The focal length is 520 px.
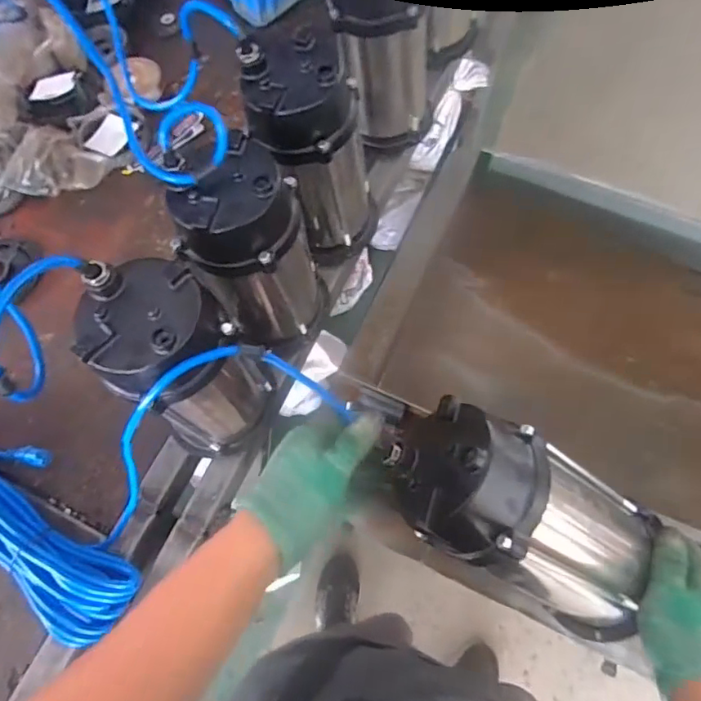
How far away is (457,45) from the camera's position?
2.705 feet

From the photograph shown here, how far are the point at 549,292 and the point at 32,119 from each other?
85.9 centimetres

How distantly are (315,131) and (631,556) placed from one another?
19.80 inches

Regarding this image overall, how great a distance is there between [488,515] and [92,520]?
47.8 cm

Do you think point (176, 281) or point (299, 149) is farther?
point (299, 149)

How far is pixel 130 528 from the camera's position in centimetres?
60.8

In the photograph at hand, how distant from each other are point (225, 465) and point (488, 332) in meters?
0.465

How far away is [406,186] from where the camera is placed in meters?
1.440

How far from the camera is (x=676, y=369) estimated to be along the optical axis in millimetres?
820

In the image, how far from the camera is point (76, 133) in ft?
2.628

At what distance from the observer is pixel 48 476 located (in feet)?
2.099

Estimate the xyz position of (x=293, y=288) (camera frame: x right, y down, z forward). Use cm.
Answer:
(-6.5, -7.1, 60.0)

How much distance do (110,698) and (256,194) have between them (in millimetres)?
397

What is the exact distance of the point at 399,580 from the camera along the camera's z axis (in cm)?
126.1

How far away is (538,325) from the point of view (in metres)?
0.882

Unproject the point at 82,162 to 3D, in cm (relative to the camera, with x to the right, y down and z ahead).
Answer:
(-39.7, -27.8, 77.1)

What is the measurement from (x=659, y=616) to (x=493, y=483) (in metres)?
0.202

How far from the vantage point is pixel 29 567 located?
0.564 meters

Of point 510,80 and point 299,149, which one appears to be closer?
point 299,149

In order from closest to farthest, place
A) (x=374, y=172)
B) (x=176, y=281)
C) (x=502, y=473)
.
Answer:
1. (x=502, y=473)
2. (x=176, y=281)
3. (x=374, y=172)

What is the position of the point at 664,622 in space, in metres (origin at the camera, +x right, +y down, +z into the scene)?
(0.262, 0.227, 0.434)

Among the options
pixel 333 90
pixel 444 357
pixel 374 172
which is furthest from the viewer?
pixel 444 357
